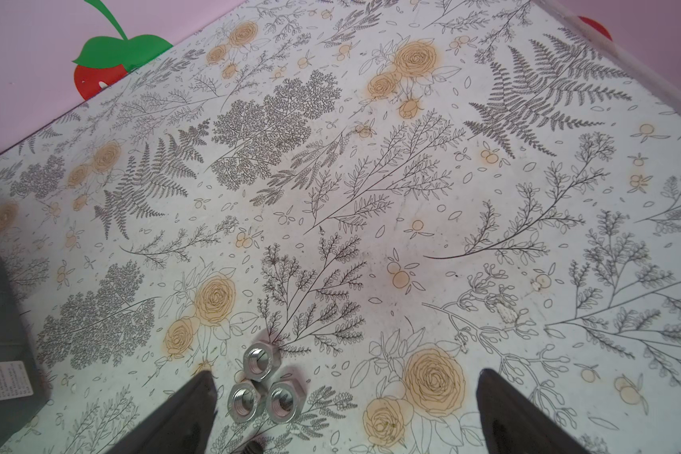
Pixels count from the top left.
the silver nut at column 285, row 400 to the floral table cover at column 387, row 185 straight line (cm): 17.3
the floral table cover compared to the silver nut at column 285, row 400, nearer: silver nut
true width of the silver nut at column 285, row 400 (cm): 2.7
